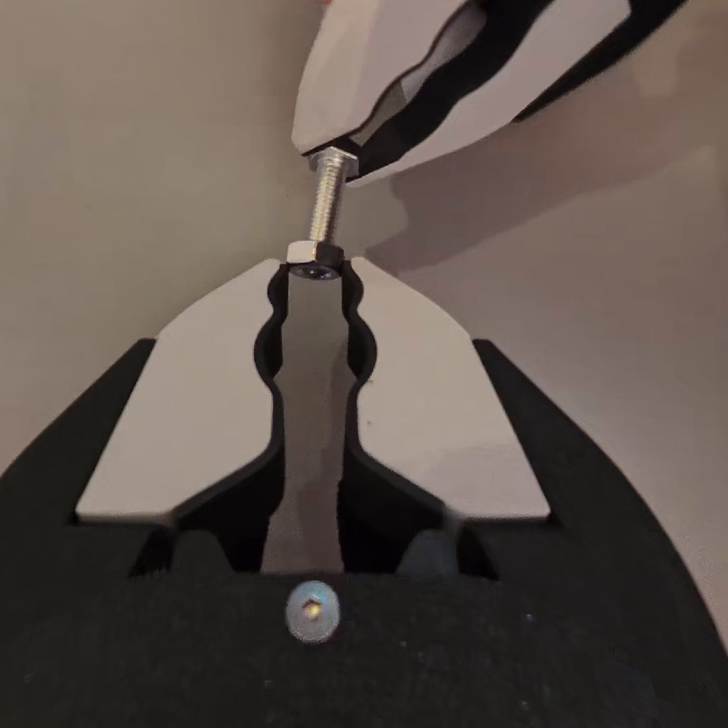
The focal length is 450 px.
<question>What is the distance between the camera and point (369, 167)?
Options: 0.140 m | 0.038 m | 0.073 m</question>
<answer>0.140 m</answer>
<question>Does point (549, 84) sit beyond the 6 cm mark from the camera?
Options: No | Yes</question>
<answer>Yes</answer>
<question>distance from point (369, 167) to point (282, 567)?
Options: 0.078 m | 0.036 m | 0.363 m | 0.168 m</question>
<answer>0.168 m</answer>
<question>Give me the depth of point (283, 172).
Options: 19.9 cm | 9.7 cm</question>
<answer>19.9 cm</answer>
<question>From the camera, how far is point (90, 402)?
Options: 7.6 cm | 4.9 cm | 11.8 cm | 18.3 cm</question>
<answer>7.6 cm</answer>
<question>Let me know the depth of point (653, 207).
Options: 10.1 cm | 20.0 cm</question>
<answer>20.0 cm</answer>
